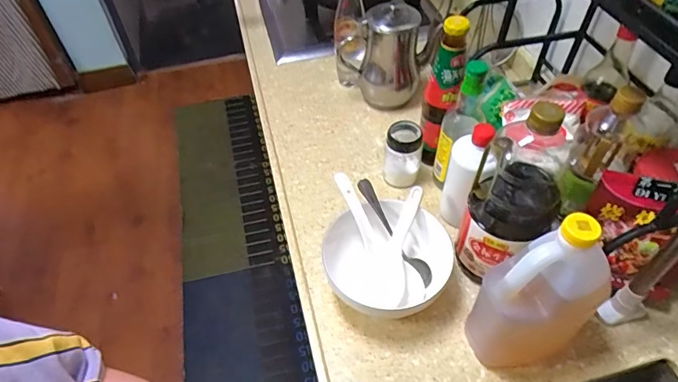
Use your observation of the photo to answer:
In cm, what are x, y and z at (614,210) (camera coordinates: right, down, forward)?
(36.2, 2.5, 60.4)

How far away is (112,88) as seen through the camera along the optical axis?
2310mm

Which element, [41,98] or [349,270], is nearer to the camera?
[349,270]

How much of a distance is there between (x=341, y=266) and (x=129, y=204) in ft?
4.849

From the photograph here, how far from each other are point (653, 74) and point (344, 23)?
1.838 feet

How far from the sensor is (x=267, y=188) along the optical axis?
192.3 cm

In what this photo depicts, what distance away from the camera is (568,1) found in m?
0.826

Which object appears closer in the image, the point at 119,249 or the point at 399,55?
the point at 399,55

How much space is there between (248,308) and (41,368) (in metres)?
1.304

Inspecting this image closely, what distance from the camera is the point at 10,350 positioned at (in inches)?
11.61

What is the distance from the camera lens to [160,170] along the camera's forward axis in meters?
2.002

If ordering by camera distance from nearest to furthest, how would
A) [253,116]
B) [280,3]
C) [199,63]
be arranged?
[280,3] < [253,116] < [199,63]

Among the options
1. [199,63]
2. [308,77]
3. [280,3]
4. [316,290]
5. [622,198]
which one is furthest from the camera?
[199,63]

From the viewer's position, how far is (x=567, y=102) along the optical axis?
72.5 cm

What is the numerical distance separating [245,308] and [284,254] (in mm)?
249

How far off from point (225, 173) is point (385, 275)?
149.3cm

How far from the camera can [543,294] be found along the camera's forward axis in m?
0.504

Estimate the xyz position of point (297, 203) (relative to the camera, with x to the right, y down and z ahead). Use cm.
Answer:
(-7.3, 2.3, 81.1)

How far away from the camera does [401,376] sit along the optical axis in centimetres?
61.2

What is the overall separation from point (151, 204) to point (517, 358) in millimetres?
1630

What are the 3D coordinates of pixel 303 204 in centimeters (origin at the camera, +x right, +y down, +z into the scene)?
(-6.3, 2.4, 81.0)

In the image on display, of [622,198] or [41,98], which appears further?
[41,98]

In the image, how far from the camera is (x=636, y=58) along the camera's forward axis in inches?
27.68
